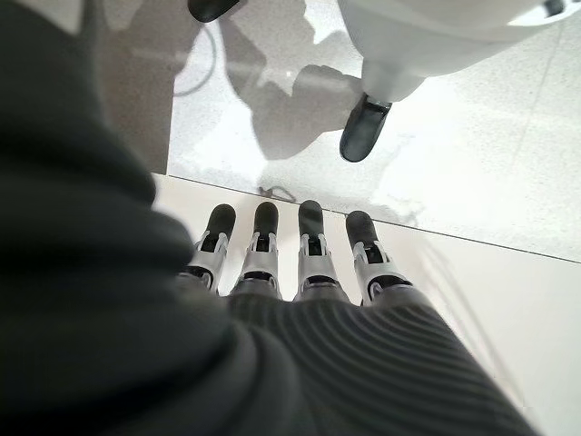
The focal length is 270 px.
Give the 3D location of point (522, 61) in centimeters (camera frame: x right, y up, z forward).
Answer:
(43.1, 26.5, 44.8)

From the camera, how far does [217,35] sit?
51.6 cm

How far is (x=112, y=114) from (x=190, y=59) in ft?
0.71

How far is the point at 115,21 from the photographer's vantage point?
0.54 m

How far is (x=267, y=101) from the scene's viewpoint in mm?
530

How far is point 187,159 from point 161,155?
61 millimetres

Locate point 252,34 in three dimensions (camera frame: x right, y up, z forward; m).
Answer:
(-0.027, 0.341, 0.502)

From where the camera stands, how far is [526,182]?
1.586 ft

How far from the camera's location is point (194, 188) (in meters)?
0.49

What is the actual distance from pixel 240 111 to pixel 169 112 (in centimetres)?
15.3

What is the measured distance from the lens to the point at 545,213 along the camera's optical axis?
0.49m

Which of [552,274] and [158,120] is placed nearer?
[552,274]

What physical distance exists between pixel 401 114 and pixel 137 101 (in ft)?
1.74

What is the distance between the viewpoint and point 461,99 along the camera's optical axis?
0.48 metres

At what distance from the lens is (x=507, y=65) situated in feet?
1.49

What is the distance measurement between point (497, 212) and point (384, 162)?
0.742 ft

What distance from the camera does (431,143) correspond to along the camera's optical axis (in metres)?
0.50

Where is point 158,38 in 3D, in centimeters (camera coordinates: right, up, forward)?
(-21.5, 35.5, 53.5)

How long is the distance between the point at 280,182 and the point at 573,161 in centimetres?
52.0
